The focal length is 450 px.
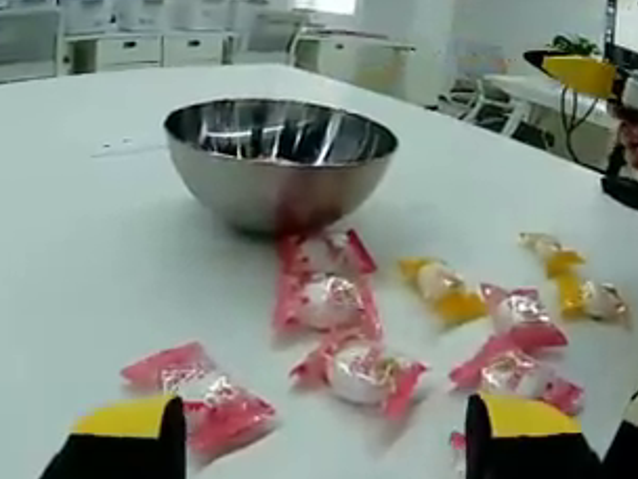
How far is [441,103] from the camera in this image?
4.38 meters

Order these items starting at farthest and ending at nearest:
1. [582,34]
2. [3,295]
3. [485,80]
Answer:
[582,34]
[485,80]
[3,295]

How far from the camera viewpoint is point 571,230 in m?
0.47

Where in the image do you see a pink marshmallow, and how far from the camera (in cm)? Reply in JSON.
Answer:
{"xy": [198, 398], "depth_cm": 20.0}

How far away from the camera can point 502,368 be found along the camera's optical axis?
0.24 metres

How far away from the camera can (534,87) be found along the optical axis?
82.26 inches

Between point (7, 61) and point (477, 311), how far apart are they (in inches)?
93.20

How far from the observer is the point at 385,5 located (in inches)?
157.04

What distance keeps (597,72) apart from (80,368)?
0.39 m

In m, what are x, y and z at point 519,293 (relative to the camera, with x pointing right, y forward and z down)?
(0.155, 0.320, 0.045)

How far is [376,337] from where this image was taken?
27.9 centimetres

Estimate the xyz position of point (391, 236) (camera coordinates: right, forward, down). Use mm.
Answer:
(67, 407, -2)

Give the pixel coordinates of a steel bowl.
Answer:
[278,160]

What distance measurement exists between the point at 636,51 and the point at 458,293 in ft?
2.81

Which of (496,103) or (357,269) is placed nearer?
(357,269)

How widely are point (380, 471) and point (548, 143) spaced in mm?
2605

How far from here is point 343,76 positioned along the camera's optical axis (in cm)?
317.2

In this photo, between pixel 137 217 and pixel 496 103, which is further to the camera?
pixel 496 103

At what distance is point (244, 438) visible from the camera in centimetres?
20.3
